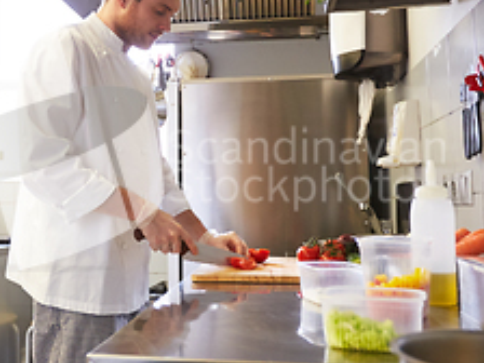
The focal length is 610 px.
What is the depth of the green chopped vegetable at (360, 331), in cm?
77.9
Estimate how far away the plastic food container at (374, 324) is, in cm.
78.8
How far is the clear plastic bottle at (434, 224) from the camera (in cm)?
103.8
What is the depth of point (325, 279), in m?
1.106
